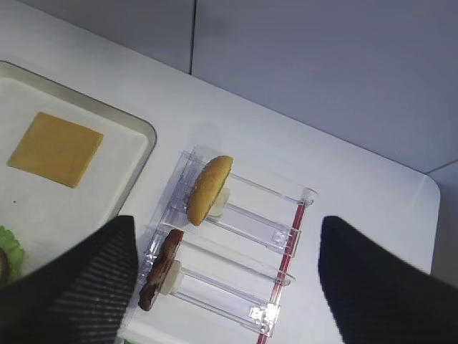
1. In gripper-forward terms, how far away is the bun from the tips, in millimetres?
246 mm
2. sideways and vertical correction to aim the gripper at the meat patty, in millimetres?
69 mm to the left, then 164 mm down
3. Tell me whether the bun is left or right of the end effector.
Left
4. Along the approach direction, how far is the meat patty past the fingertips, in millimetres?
185 mm
